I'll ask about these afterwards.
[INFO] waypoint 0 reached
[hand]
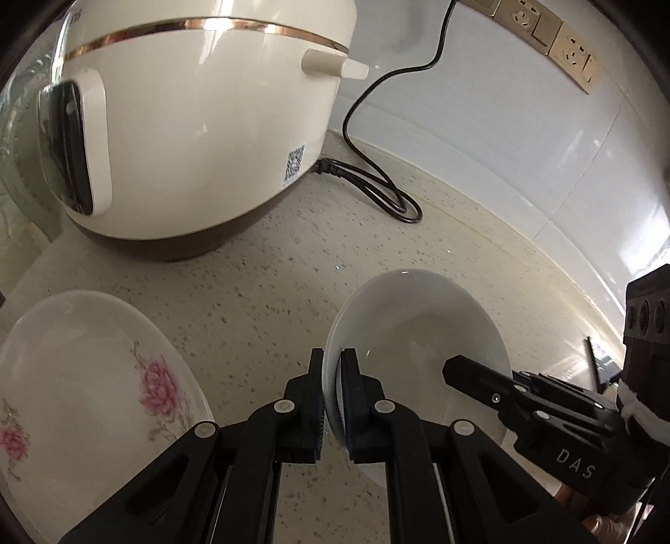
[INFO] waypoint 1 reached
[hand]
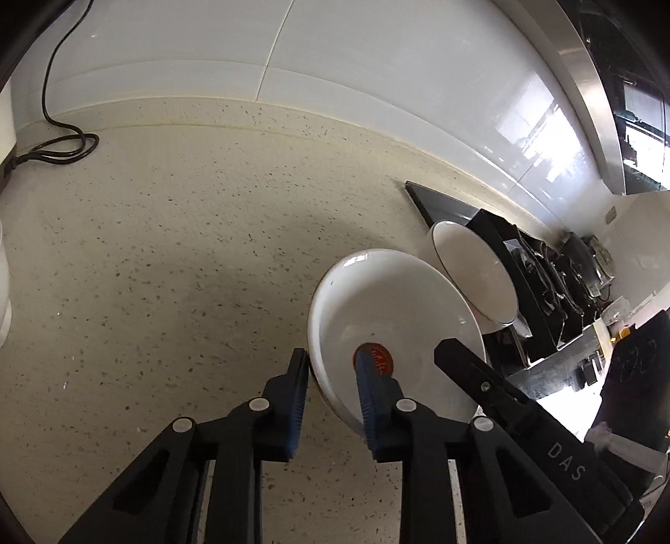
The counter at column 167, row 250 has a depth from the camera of 153 millimetres.
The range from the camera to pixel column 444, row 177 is 414 millimetres.
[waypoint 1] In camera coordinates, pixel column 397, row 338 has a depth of 149 millimetres.
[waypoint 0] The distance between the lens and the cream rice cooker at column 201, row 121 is 88 millimetres.
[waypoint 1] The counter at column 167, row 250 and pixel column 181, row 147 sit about 154 millimetres from each other.
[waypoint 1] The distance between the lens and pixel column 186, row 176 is 197 millimetres.
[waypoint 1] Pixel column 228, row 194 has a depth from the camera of 203 millimetres.
